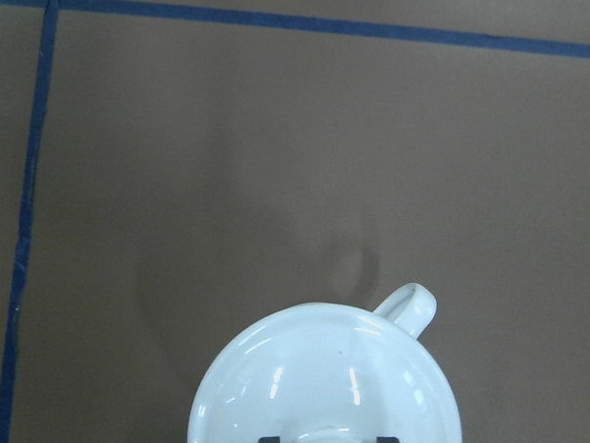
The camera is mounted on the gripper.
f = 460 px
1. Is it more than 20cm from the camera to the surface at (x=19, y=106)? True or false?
true
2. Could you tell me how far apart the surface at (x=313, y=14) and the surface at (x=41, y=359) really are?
Straight line: 29.2cm.
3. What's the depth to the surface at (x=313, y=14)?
I'd say 31.0cm.
